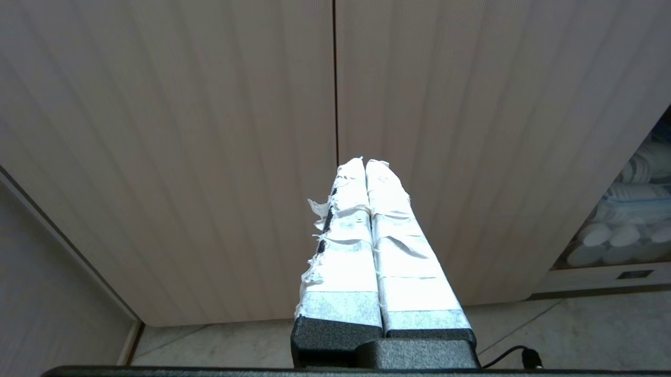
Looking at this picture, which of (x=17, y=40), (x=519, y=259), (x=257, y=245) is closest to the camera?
(x=17, y=40)

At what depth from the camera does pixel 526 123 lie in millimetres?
421

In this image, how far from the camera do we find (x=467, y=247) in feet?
1.970

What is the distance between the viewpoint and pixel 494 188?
49.9 centimetres

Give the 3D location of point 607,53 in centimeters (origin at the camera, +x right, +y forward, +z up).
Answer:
(29.4, 36.4, 14.9)

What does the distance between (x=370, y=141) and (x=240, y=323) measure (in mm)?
585

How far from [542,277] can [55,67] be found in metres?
0.837

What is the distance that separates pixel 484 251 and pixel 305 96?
1.438 feet

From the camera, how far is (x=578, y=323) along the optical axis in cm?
76.6

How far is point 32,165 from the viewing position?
1.425 ft

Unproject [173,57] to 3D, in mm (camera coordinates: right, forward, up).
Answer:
(-158, 338, 133)

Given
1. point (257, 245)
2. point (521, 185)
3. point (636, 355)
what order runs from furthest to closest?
point (636, 355) > point (257, 245) > point (521, 185)

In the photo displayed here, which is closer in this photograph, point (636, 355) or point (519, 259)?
point (519, 259)

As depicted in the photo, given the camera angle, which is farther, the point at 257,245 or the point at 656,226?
the point at 656,226

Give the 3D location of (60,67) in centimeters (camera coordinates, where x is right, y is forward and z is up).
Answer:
(-27.2, 34.1, 12.5)

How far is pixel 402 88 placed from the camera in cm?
37.7

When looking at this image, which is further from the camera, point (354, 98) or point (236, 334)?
point (236, 334)

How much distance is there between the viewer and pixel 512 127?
1.392 feet

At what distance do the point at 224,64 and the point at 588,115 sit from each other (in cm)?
43.2

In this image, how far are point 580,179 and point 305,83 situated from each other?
16.73 inches

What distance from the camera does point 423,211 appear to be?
1.722 feet

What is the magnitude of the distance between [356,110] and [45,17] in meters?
0.304

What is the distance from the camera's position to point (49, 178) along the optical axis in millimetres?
448
